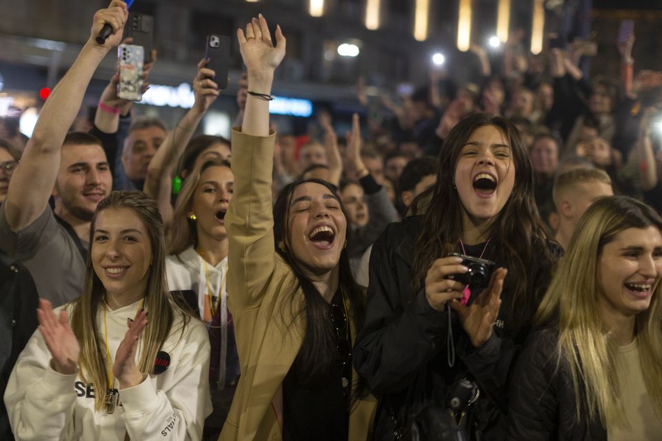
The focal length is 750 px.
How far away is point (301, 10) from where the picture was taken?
2633 centimetres

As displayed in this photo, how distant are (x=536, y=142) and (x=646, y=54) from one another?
6.08ft

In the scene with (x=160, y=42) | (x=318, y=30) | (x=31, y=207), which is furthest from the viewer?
(x=318, y=30)

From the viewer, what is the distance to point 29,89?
1761 centimetres

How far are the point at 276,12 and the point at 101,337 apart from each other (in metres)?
23.8

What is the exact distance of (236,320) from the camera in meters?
2.78

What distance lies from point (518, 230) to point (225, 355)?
54.7 inches

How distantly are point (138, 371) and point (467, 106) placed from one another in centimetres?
582

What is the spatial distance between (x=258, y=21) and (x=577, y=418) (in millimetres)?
1784

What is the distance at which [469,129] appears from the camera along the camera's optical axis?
273 centimetres

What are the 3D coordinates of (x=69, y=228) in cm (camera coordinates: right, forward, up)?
(-122, 352, -4)

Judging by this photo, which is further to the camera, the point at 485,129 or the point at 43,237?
the point at 43,237

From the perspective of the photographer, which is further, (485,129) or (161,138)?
(161,138)

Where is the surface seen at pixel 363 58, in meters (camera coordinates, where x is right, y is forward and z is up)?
(1.26, 29.00, 6.23)

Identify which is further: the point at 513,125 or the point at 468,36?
the point at 468,36

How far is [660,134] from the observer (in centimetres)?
580

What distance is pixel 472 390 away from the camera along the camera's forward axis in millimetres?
2350

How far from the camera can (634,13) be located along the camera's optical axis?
7324 mm

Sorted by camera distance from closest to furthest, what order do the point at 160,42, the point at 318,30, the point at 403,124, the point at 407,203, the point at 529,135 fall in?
the point at 407,203 < the point at 529,135 < the point at 403,124 < the point at 160,42 < the point at 318,30

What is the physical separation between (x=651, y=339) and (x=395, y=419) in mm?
924

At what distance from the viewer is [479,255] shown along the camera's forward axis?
2650 millimetres

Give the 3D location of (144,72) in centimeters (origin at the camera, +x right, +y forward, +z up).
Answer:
(-94, 381, 75)

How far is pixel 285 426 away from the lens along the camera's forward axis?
2717 millimetres
